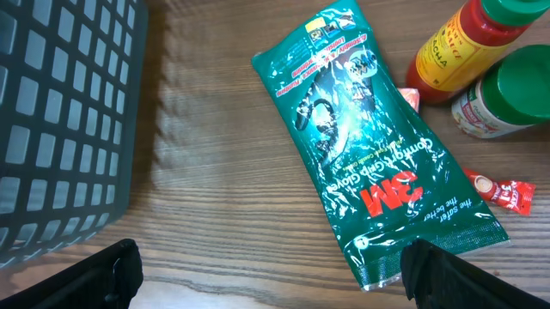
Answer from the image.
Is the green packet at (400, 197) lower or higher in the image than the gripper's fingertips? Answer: higher
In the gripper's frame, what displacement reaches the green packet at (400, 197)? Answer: right 12.2 cm; down 8.4 cm; forward 15.5 cm
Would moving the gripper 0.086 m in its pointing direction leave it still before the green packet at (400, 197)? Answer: yes
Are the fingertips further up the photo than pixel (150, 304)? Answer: yes
